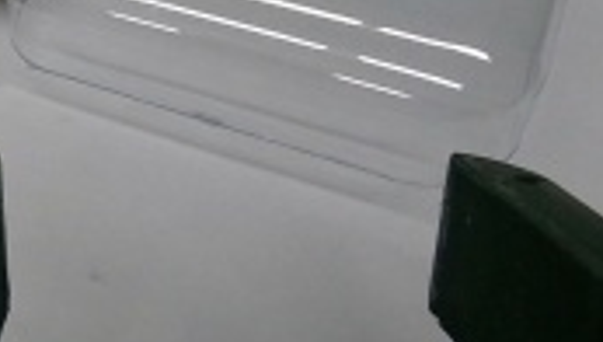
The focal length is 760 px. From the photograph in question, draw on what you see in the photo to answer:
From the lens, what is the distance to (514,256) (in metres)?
0.091

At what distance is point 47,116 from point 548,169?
114mm

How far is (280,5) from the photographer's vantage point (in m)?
0.203

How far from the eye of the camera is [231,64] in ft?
0.621

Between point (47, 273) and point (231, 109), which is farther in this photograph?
point (231, 109)

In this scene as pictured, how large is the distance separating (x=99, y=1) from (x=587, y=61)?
123mm

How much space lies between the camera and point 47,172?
0.542 ft

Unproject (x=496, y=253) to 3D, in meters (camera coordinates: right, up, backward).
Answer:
(0.022, -0.010, -0.094)

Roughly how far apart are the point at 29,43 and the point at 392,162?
9.7 cm

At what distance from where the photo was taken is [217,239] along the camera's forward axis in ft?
0.519

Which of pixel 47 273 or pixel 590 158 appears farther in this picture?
pixel 590 158

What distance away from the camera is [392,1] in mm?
207

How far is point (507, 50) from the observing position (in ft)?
0.648

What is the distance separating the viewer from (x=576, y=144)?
0.594 feet

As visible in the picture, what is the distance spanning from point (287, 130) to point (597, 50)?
0.080 m

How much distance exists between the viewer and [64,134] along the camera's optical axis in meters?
0.173

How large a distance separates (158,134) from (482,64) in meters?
0.080

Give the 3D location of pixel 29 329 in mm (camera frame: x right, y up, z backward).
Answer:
(-53, -31, -142)

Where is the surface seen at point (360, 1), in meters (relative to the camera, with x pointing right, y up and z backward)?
(0.014, 0.044, -0.206)
